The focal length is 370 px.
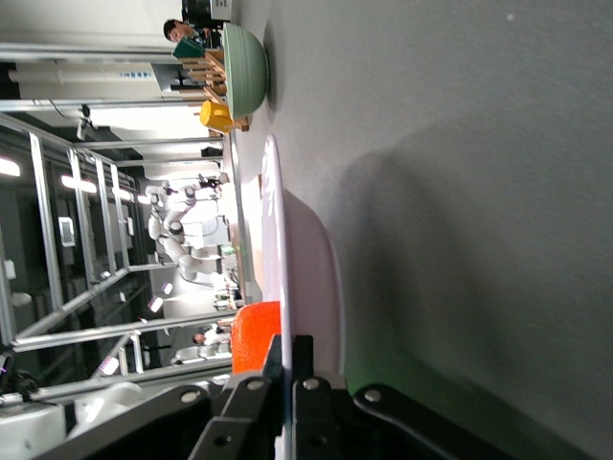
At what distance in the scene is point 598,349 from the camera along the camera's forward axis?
9.0 centimetres

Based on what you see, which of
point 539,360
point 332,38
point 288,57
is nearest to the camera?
point 539,360

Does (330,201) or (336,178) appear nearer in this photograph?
(336,178)

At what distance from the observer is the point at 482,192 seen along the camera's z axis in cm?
12.6

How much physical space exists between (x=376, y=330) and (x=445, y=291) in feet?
0.269

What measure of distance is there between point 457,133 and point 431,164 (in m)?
0.020

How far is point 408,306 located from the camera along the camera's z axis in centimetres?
18.3

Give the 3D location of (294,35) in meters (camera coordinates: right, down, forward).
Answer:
(-0.015, -0.191, 0.361)

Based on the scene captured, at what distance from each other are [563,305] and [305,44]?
0.998ft

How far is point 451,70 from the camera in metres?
0.135

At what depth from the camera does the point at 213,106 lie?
92.8 cm

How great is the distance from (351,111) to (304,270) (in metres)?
0.120

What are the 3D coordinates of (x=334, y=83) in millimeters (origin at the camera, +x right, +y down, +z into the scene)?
(18, -104, 261)

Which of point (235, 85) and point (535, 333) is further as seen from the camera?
point (235, 85)

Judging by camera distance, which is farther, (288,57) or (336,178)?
(288,57)

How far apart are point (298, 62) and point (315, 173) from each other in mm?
116

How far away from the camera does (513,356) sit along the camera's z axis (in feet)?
0.387

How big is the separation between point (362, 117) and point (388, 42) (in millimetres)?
47

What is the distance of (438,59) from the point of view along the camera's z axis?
0.142m

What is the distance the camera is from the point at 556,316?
10.1cm

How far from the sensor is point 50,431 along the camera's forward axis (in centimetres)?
70.0

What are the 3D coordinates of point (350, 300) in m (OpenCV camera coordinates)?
(0.029, 0.050, 0.268)

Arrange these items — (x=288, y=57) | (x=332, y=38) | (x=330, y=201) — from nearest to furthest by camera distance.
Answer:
(x=332, y=38) → (x=330, y=201) → (x=288, y=57)
